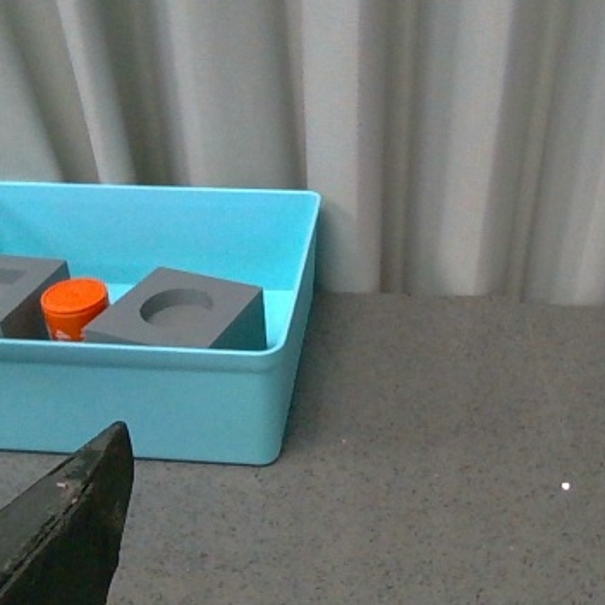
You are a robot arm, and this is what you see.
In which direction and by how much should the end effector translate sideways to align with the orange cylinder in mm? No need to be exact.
Left: 197 mm
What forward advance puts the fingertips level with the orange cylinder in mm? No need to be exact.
Approx. 329 mm
